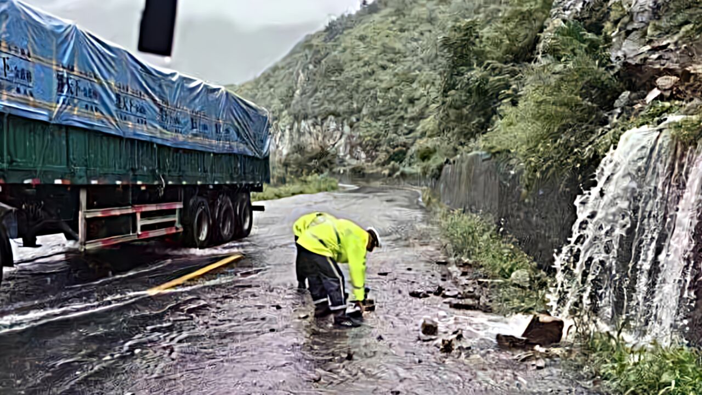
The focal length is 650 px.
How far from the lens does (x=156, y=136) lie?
10.8 metres

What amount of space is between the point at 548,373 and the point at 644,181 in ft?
6.92

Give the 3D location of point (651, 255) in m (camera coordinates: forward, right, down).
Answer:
(5.85, 2.72, 0.53)

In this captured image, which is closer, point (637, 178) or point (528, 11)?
point (637, 178)

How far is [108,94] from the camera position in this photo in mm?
9328

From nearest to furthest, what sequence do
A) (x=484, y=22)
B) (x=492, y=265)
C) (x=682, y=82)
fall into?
(x=682, y=82), (x=492, y=265), (x=484, y=22)

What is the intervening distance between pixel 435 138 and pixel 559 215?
13.9 m

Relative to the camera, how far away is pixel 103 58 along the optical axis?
9.25m

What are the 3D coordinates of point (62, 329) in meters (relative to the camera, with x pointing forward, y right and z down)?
(6.51, -2.90, 1.33)

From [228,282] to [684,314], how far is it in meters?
6.10

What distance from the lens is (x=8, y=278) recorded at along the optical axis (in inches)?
359

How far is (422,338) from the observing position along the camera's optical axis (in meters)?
6.54

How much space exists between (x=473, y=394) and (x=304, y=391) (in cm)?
131

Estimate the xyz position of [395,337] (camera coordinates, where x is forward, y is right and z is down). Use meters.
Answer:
(6.60, 0.46, 1.42)

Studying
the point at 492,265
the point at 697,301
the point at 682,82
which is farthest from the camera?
the point at 492,265

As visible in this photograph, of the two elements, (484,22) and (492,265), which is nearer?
(492,265)

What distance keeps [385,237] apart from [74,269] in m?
7.85

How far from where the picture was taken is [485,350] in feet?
19.9

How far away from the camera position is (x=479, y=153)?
15070 millimetres

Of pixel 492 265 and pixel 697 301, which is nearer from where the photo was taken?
pixel 697 301

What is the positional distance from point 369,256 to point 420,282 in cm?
297

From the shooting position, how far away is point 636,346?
5.57m

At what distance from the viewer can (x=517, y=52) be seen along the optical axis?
16.8 metres
